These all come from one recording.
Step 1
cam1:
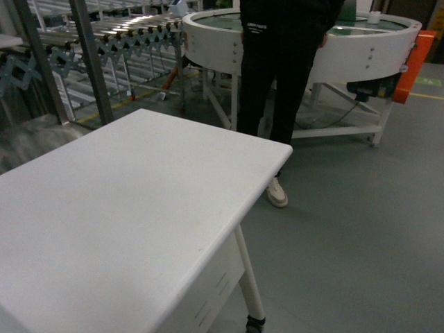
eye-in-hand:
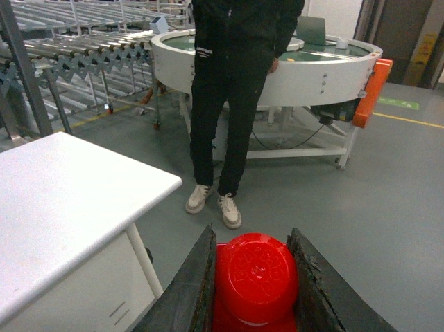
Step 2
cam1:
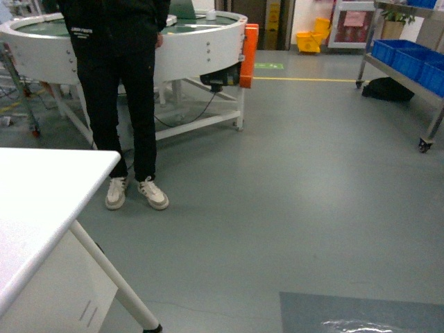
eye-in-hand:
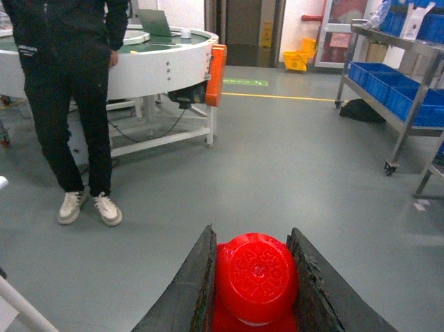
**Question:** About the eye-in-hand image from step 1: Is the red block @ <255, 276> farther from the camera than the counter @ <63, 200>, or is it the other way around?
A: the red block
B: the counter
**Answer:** B

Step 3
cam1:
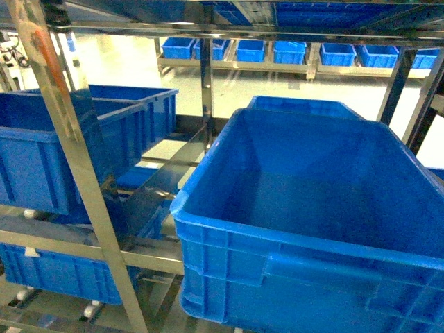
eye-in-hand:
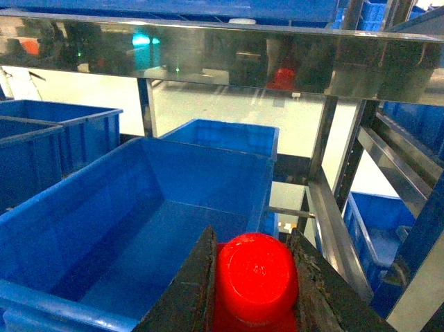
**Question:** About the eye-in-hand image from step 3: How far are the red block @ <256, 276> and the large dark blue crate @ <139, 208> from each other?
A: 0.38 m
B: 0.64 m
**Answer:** B

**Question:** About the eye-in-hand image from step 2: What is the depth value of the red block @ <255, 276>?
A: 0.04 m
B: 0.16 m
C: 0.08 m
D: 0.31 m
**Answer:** C

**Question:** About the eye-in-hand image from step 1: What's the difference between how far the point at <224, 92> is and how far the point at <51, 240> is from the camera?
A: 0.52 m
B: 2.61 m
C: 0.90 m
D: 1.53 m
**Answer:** C

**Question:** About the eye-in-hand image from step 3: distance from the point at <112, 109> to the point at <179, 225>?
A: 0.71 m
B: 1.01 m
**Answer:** A

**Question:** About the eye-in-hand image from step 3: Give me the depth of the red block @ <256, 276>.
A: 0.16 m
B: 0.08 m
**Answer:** B

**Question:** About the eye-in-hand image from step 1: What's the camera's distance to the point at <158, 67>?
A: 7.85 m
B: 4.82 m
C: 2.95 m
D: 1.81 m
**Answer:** D

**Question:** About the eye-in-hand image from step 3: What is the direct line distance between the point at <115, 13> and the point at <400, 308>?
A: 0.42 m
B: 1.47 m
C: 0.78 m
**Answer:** A

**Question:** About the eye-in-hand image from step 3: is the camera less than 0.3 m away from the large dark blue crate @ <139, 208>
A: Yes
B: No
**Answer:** B

